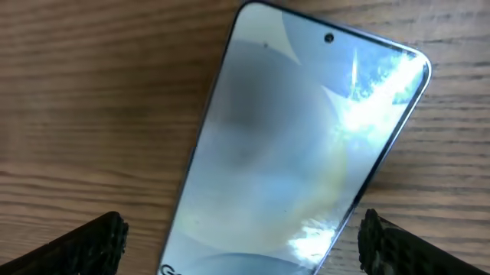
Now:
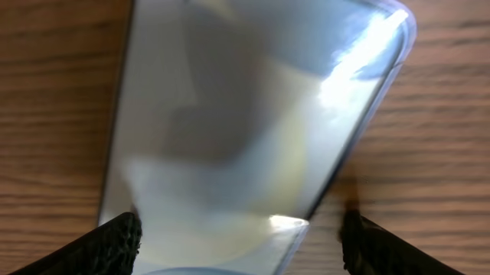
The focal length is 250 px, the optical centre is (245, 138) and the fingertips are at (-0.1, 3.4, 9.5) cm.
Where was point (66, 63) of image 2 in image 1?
[168, 88]
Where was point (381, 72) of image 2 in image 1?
[411, 98]
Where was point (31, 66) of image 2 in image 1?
[143, 89]
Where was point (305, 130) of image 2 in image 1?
[347, 142]
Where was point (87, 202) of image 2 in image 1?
[165, 194]
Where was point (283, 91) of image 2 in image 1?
[330, 109]
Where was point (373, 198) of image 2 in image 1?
[400, 202]
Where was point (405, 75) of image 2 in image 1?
[429, 101]
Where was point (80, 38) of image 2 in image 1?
[182, 70]
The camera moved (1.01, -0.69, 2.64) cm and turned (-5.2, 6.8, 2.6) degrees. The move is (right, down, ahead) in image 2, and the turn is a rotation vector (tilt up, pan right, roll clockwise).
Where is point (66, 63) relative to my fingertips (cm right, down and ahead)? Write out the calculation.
In image 1: (168, 88)
Lens distortion: small
Without the rotation = (168, 88) rotated by (5.2, -6.8, -2.6) degrees = (129, 65)
Parallax in x = 129 - 66 = 63 px
Pixels from centre = 129 - 245 = -116 px
Depth = (focal length * move right - pixels from centre * move ahead) / parallax = (250 * 1.01 - (-116) * 2.64) / 63 = (252.5 - (-306.24)) / 63 = 558.74 / 63 = 8.9 cm
Right of the camera = (x - centre x) * depth / focal length = (66 - 245) * 8.9 / 250 = -6.4 cm
Down from the camera = (y - centre y) * depth / focal length = (63 - 138) * 8.9 / 250 = -2.7 cm
From the fingertips = (right, down, depth) - fingertips = (-6.4, -2.7, 8.9) - (-0.1, 3.4, 9.5) = (-6.3, -6.1, -0.6) cm
Between the fingers? no
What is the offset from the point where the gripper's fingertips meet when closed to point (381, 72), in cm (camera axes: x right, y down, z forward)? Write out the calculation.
In image 1: (411, 98)
Lens distortion: small
Without the rotation = (411, 98) rotated by (5.2, -6.8, -2.6) degrees = (372, 71)
Parallax in x = 372 - 381 = -9 px, too small to triangulate
Depth ~ 7.6 cm
Right of the camera = (x - centre x) * depth / focal length = (381 - 245) * 7.6 / 250 = 4.1 cm
Down from the camera = (y - centre y) * depth / focal length = (72 - 138) * 7.6 / 250 = -2.0 cm
From the fingertips = (right, down, depth) - fingertips = (4.1, -2.0, 7.6) - (-0.1, 3.4, 9.5) = (4.2, -5.4, -1.9) cm
Between the fingers? no
